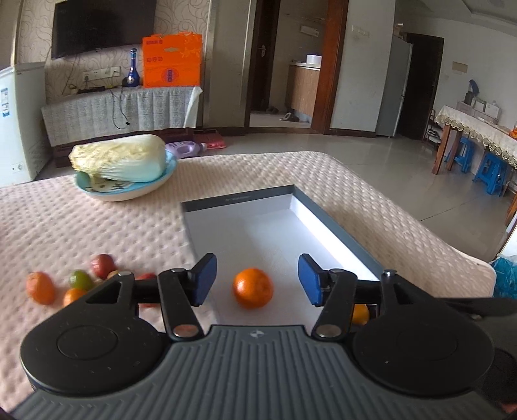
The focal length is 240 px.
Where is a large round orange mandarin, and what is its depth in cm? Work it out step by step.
Position in the image: (254, 288)
Endpoints: (235, 297), (270, 279)
Apparent size = √((270 - 235)² + (297 - 279)²) = 39 px
Real size ≈ 3.6 cm
Depth = focal length × real size / apparent size = 240 × 3.6 / 39 = 22.2 cm
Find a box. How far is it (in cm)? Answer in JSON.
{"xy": [171, 57], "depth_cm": 131.1}
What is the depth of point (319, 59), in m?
2.630
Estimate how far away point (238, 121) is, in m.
2.159
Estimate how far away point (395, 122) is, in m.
2.978
